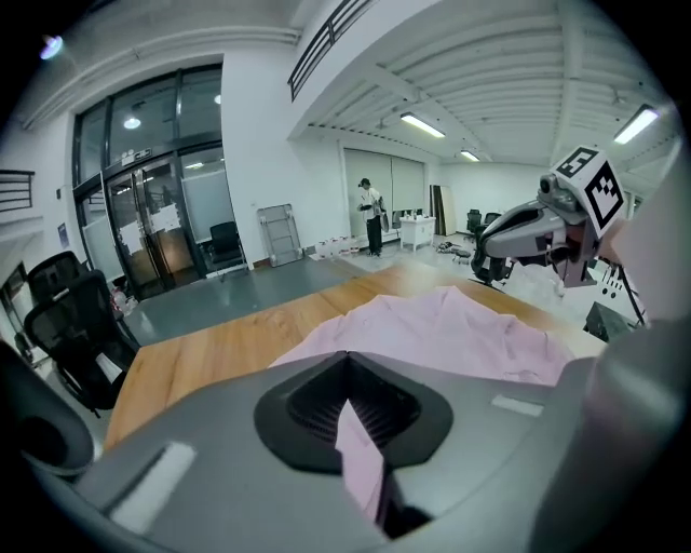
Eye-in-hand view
Query: Given the surface at [240, 169] and the surface at [313, 158], return the one closer to the camera.
Result: The surface at [240, 169].
Query: Given the surface at [207, 344] and the surface at [200, 283], return the one closer to the camera.
Result: The surface at [207, 344].
Query: Given the surface at [296, 227] and the surface at [434, 145], return the one closer to the camera.
Result: The surface at [296, 227].
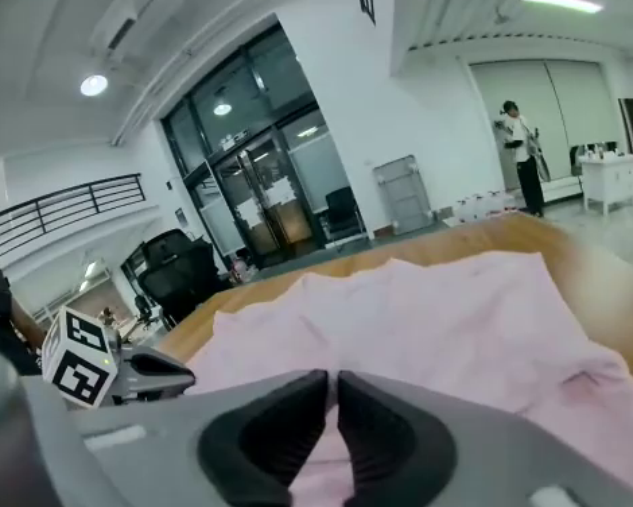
Query: Given the surface at [345, 321] and the surface at [362, 263], return the one closer to the camera.
Result: The surface at [345, 321].
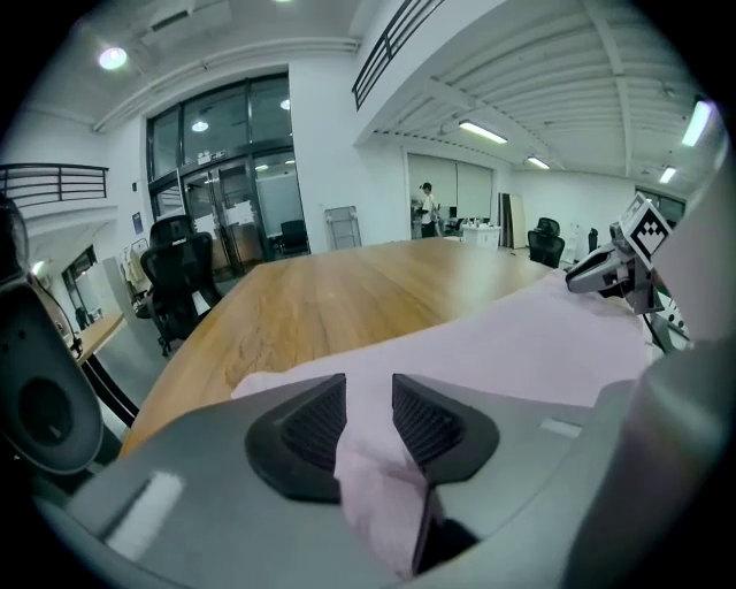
Query: Given the surface at [297, 213] and the surface at [338, 276], return the one closer to the camera.
Result: The surface at [338, 276].
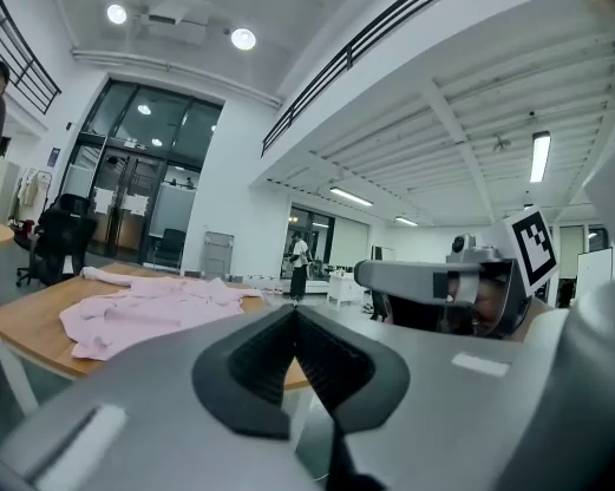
Query: Given the surface at [399, 254] and the surface at [311, 235], return the one closer to the camera.
Result: The surface at [311, 235].
